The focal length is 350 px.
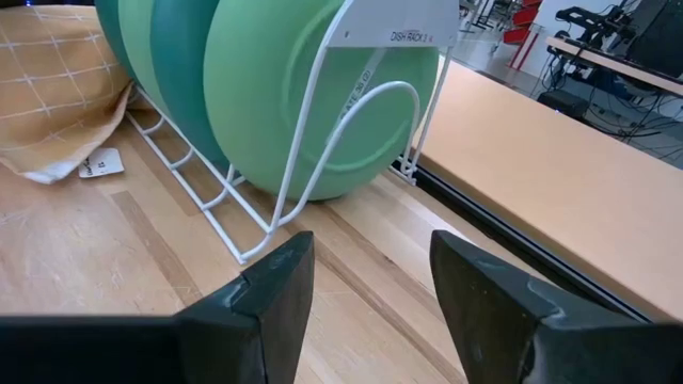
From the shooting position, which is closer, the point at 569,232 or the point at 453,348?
the point at 453,348

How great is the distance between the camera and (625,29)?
230.8 cm

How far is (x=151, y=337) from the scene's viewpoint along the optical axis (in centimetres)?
3.4

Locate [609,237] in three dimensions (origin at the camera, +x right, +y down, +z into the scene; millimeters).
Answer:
(389, 67, 498)

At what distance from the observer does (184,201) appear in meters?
0.329

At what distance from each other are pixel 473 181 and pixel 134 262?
44.6cm

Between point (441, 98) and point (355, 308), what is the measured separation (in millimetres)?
649

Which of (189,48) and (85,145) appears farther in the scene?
(85,145)

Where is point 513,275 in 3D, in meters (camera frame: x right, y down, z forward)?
(0.037, 0.018, 0.074)

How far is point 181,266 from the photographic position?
0.274 metres

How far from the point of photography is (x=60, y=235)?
0.266 metres

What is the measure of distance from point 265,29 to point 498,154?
1.764ft

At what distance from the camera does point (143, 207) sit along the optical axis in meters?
0.311

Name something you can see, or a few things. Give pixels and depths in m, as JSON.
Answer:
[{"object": "white rack", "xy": [391, 24], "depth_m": 0.242}]

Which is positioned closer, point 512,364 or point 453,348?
point 512,364

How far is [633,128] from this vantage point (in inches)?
99.21

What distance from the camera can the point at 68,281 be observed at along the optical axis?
9.46 inches

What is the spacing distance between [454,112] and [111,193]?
0.658m
